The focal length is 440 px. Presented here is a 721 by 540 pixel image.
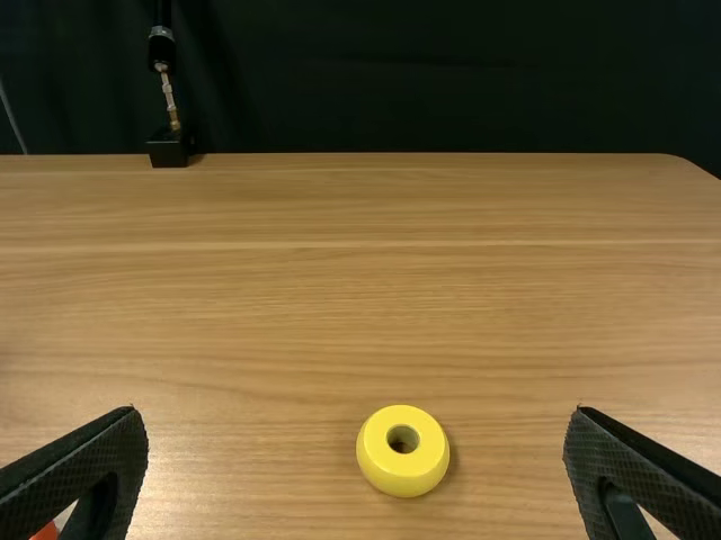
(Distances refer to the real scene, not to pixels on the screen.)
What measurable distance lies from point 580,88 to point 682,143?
0.195m

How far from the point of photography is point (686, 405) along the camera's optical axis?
10.55 inches

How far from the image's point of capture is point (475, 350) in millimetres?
306

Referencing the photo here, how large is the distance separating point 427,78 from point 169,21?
1.178 feet

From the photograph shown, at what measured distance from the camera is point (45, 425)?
0.845 ft

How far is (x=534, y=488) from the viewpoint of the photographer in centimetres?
22.7

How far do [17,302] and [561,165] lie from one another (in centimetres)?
60.4

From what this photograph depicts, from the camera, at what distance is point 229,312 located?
338 millimetres

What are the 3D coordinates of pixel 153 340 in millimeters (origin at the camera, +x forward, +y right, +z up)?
(315, -144, -50)

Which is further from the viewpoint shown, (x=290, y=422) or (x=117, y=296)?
(x=117, y=296)

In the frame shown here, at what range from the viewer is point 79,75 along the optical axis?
655 mm

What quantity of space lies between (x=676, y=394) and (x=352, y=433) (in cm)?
20.8

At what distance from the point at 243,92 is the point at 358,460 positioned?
0.611 meters

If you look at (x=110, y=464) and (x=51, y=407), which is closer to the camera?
(x=110, y=464)

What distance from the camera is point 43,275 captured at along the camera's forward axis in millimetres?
377

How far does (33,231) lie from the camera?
437mm

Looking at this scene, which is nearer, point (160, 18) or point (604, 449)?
point (604, 449)

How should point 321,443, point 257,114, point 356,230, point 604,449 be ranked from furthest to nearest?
point 257,114 → point 356,230 → point 321,443 → point 604,449

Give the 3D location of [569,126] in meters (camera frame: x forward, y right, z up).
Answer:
(0.673, 0.335, 0.226)

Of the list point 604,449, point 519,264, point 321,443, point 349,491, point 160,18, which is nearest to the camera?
point 604,449

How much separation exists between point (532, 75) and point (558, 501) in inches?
23.68

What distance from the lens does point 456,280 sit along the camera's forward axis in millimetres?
370

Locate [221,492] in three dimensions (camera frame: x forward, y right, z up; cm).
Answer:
(22.6, -6.9, -11.5)
